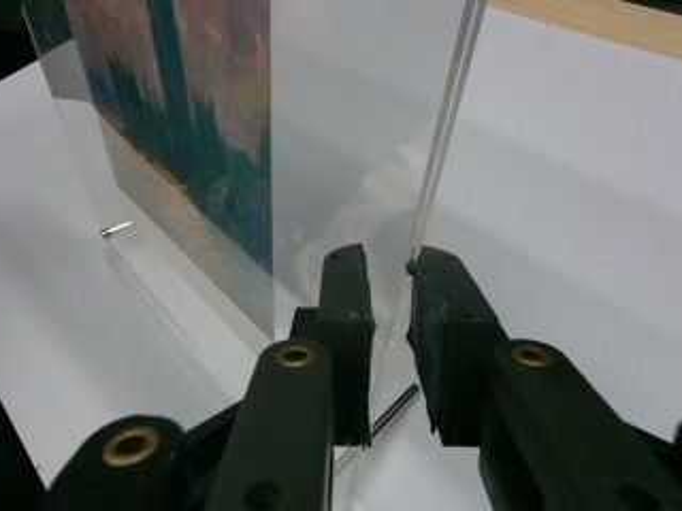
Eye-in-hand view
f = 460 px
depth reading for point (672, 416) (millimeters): 214
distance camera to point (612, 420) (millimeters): 56
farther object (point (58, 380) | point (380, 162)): point (58, 380)
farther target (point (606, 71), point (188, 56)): point (606, 71)
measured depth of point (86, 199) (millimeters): 366
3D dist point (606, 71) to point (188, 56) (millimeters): 340
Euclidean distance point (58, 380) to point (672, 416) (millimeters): 330
